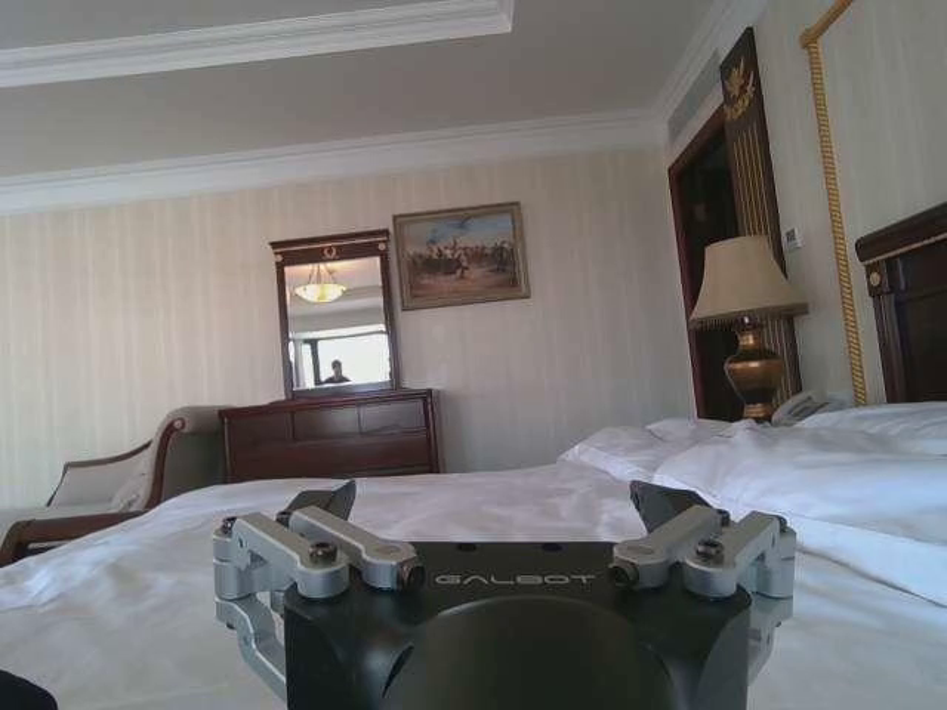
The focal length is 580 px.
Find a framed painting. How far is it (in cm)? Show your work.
Position in the image: (462, 258)
Edge pixels: (398, 263), (525, 249)
Size in pixels = sqrt((525 - 398)**2 + (263 - 249)**2) = 128 px
Real size ~ 78.4 cm
Depth = focal length * real size / size in pixels = 580 * 78.4 / 128 = 355.2 cm
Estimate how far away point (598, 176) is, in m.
3.601
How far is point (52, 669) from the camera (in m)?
0.488
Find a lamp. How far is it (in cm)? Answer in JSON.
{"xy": [745, 292], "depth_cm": 214.8}
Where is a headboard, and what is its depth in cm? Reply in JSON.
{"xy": [903, 255], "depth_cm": 164.3}
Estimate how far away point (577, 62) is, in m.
3.006
